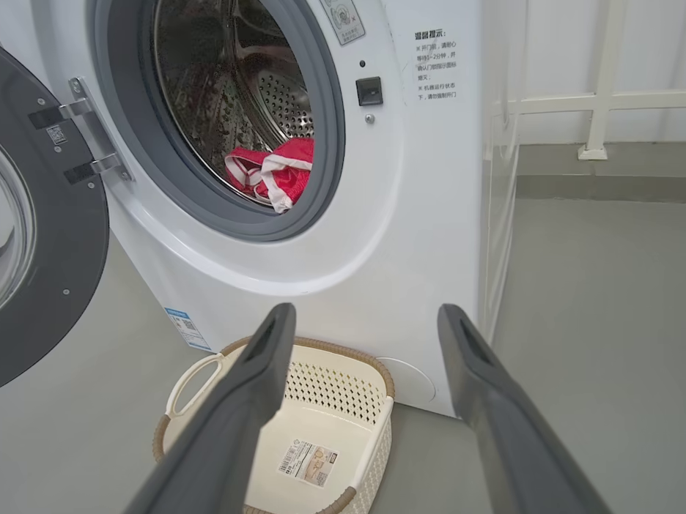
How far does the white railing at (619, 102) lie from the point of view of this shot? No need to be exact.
886 mm or so.

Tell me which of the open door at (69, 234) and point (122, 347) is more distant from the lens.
Point (122, 347) is more distant.

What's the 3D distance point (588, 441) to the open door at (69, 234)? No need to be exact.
Around 759 mm, point to point.

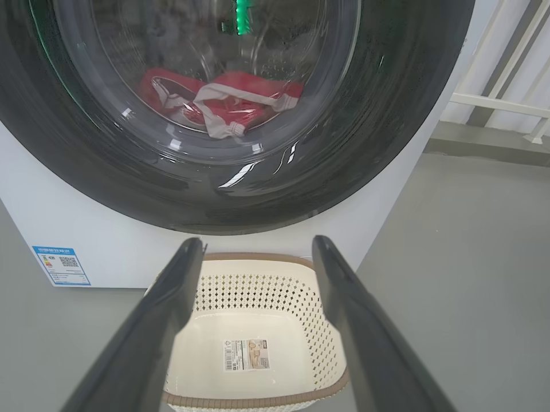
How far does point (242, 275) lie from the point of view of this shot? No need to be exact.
521 mm or so.

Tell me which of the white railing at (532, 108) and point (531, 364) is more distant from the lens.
The white railing at (532, 108) is more distant.

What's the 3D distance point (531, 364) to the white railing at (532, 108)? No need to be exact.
Around 1256 mm, point to point.

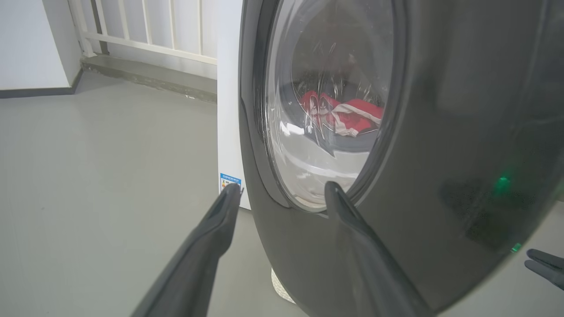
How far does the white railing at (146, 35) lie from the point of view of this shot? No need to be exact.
1117 mm or so.

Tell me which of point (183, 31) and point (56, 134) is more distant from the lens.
Point (183, 31) is more distant.

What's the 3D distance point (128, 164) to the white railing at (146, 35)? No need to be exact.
Around 747 mm, point to point.

